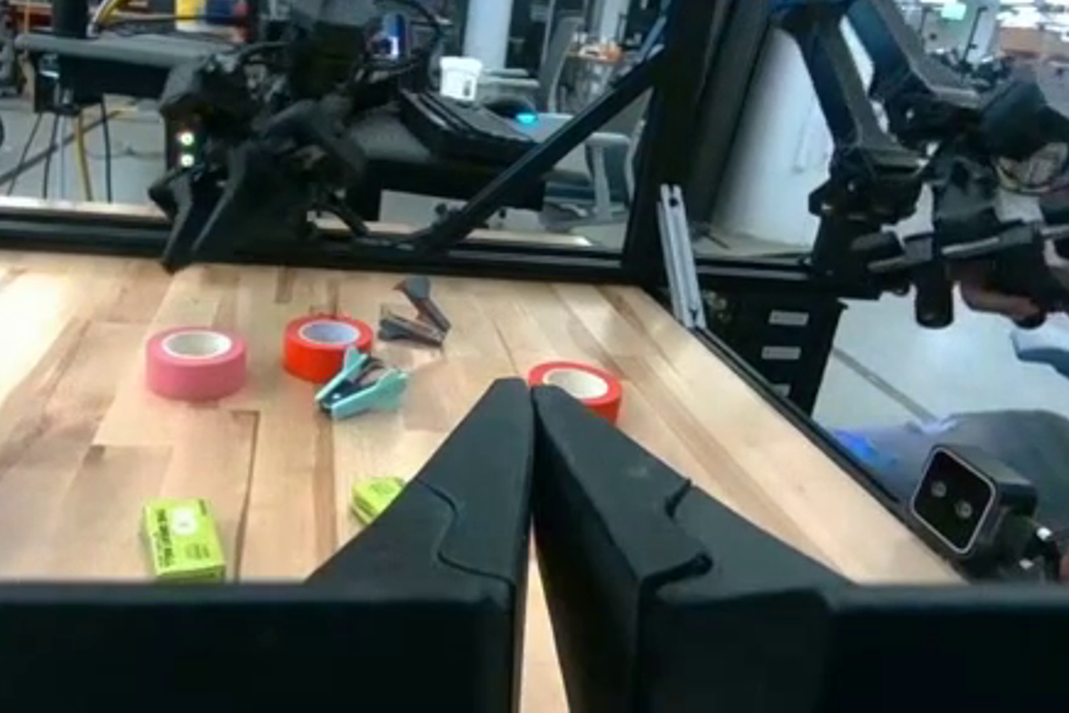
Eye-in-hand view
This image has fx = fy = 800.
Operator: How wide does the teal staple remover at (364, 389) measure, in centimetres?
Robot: Roughly 4.2 cm.
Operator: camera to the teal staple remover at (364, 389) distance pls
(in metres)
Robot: About 0.513 m.
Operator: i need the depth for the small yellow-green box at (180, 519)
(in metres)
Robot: 0.364 m.
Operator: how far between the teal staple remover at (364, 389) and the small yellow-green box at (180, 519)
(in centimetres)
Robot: Just about 16.8 cm.
